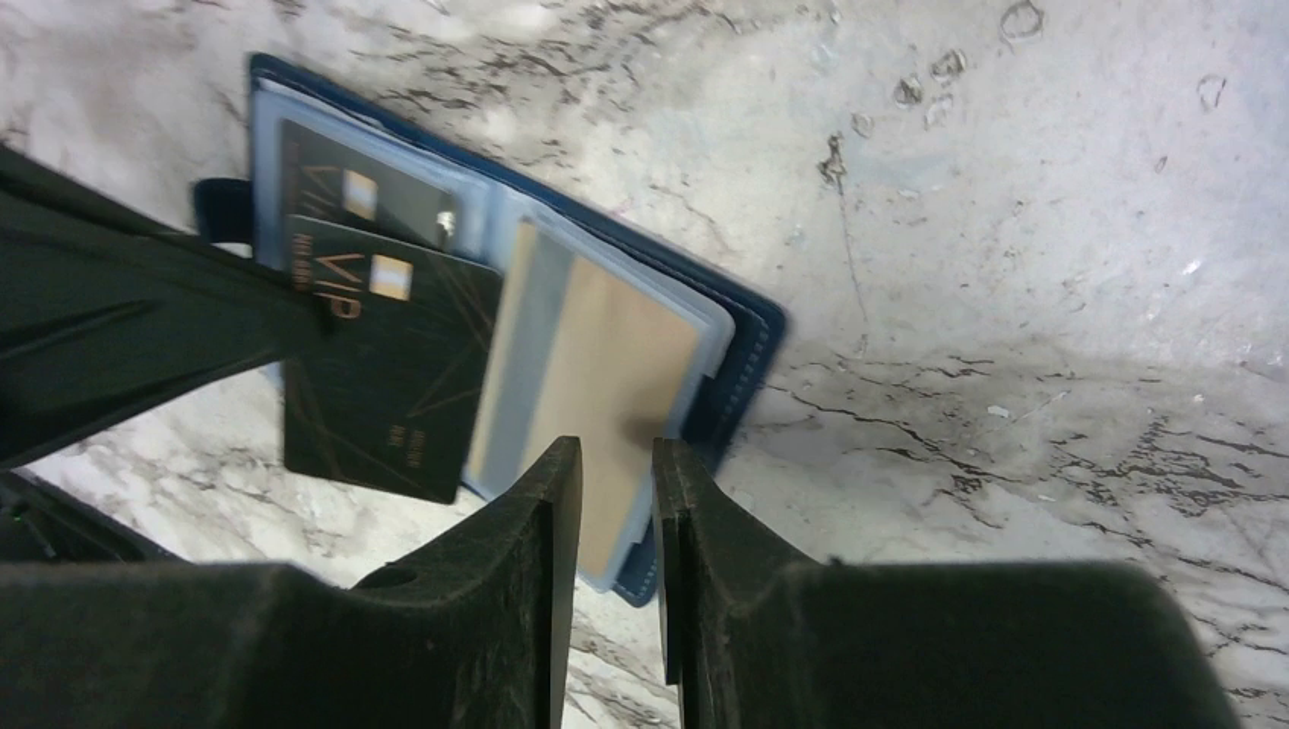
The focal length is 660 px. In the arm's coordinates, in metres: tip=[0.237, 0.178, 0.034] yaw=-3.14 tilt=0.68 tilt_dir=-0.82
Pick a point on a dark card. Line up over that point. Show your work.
Dark card: pixel (382, 388)
Where the gripper would land: (651, 421)
Offset right in the picture ≈ -0.075 m
Offset up in the picture ≈ 0.000 m
Picture right, in the arm's axes = (cos(yaw), sin(yaw)) = (cos(-3.14), sin(-3.14)) = (-1.000, -0.002)
Picture up, in the arm's axes = (-sin(yaw), cos(yaw)) = (0.002, -1.000)
Move = offset right × picture right + offset up × picture up = -0.075 × (-1.000, -0.002) + 0.000 × (0.002, -1.000) = (0.075, 0.000) m
New position = tip + move = (0.237, 0.178) + (0.075, 0.000) = (0.312, 0.178) m
Distance to move = √(0.075² + 0.000²) = 0.075 m
Lined up before moving (within 0.02 m)? 0.075 ≥ 0.02, so no
